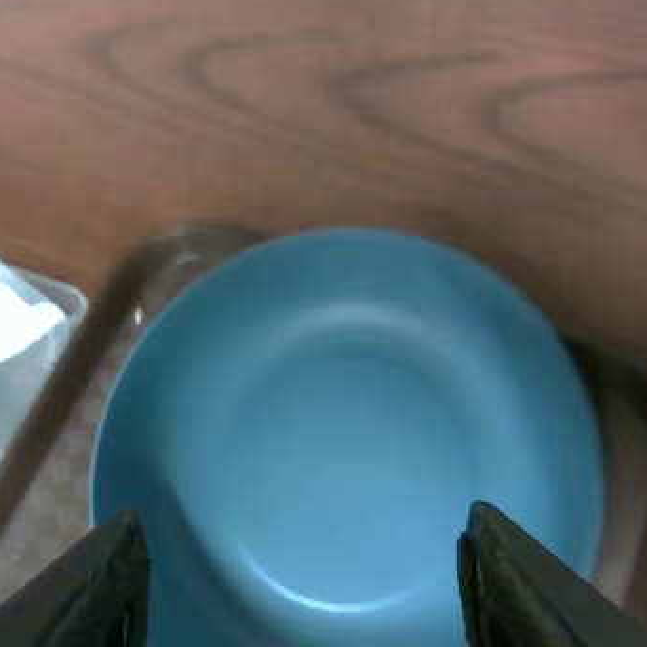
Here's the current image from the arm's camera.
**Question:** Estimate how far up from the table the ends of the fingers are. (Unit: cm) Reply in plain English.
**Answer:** I'd estimate 19 cm.

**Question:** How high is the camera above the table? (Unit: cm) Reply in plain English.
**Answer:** The camera is at 28 cm.

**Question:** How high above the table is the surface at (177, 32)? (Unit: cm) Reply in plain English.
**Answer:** Its height is 0 cm.

